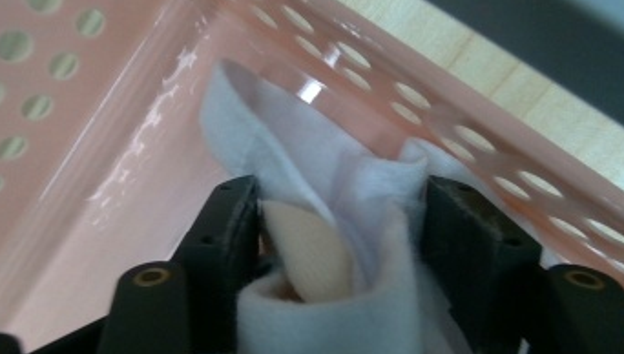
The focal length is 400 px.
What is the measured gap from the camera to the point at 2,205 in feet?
0.416

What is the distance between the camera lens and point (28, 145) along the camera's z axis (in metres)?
0.121

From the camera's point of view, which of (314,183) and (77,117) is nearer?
(314,183)

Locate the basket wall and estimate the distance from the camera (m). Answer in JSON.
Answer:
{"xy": [57, 101], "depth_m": 0.120}

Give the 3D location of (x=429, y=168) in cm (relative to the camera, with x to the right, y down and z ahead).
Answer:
(2.8, -0.2, 9.6)

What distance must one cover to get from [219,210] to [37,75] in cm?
7.3

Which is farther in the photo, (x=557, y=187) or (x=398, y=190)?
(x=398, y=190)

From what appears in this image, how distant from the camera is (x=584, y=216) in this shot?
7.6cm

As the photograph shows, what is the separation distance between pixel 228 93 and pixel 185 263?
0.166 ft

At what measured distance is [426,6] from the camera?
11.8 cm

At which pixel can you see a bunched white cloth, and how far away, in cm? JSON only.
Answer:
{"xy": [285, 146], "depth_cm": 10.1}

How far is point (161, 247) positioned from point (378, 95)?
8.6 cm

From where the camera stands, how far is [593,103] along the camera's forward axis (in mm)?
46

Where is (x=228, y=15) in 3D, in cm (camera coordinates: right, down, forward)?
(-2.6, -5.1, 12.6)

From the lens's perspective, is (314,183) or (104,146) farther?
(104,146)

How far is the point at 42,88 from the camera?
0.372ft

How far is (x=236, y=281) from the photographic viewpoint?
2.94 inches

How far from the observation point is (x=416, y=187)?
0.096 meters

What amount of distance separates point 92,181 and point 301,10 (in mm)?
99
